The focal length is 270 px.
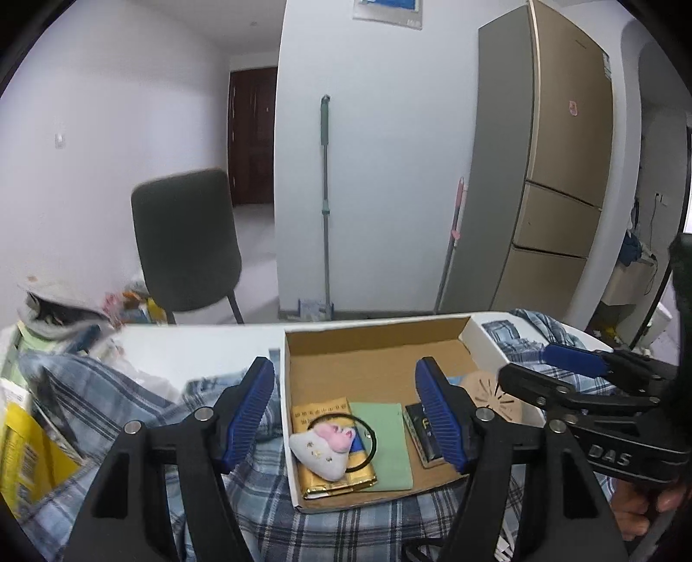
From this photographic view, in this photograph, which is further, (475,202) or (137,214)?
(475,202)

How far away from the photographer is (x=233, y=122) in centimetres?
296.1

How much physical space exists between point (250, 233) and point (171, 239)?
212.9cm

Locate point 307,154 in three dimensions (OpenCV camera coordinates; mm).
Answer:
(-172, -617, 1078)

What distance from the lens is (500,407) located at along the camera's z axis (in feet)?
0.676

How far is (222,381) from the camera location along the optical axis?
0.257 m

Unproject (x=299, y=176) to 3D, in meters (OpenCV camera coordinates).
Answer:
(-0.213, -0.532, 1.128)

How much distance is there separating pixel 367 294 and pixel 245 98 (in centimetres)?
336.5

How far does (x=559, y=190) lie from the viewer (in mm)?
694

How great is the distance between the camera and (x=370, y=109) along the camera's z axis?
98.0 cm

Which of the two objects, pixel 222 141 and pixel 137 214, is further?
pixel 222 141

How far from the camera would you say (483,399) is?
0.211 meters

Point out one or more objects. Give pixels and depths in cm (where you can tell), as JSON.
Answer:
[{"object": "green cloth", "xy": [383, 437], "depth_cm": 21.5}, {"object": "fridge", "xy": [545, 182], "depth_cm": 68.7}, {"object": "yellow bag", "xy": [26, 458]}, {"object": "open cardboard box", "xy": [372, 346], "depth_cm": 31.1}, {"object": "blue plaid cloth", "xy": [108, 402]}, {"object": "black Face tissue pack", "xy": [422, 432], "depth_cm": 20.6}]

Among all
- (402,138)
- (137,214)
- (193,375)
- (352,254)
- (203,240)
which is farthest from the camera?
(352,254)

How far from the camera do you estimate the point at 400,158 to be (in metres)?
1.103

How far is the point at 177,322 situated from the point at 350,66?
5.583ft

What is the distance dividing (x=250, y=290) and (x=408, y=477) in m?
1.796

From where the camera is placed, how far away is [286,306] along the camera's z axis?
1502mm
